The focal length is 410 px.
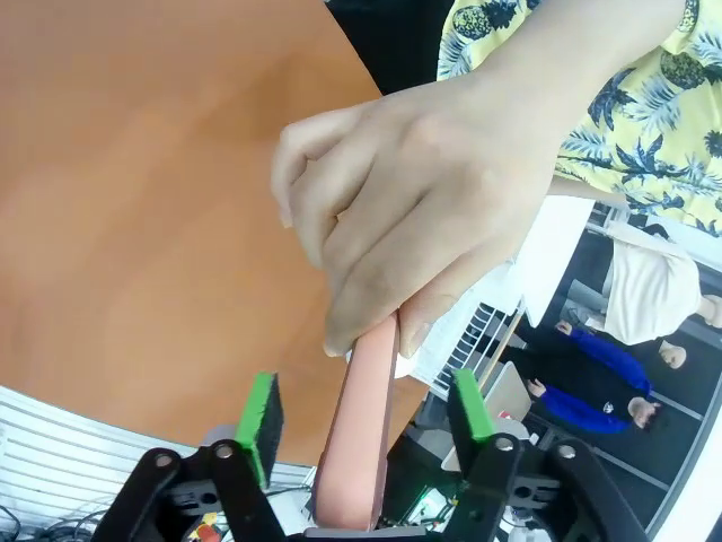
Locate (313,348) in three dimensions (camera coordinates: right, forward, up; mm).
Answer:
(-77, 664, -117)

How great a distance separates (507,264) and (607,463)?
4.02 metres

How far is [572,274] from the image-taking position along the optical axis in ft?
8.88

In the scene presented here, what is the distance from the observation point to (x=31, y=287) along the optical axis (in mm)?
316

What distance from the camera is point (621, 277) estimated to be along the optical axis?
1.94 m

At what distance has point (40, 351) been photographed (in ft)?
1.12

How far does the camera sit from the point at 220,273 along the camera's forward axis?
48.6 centimetres

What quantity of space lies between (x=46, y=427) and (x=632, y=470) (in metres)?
4.69

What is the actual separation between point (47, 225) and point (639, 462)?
4778 millimetres

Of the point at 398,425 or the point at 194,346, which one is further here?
the point at 398,425

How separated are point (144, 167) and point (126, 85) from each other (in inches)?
3.51

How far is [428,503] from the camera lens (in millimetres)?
1744

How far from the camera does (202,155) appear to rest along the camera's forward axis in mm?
415

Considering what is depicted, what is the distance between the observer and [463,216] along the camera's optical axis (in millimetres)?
166

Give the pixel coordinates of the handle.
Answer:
[359, 452]

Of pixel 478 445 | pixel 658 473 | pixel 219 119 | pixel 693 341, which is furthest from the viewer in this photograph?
pixel 693 341

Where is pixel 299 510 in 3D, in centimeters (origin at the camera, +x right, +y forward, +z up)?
(-14.9, 89.2, -57.7)
